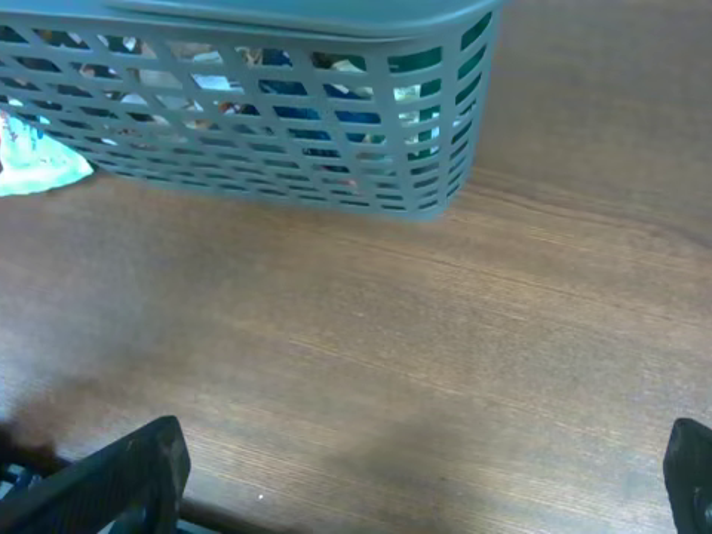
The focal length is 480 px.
how far r the fingers from the basket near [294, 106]
(in mm)
222 mm.

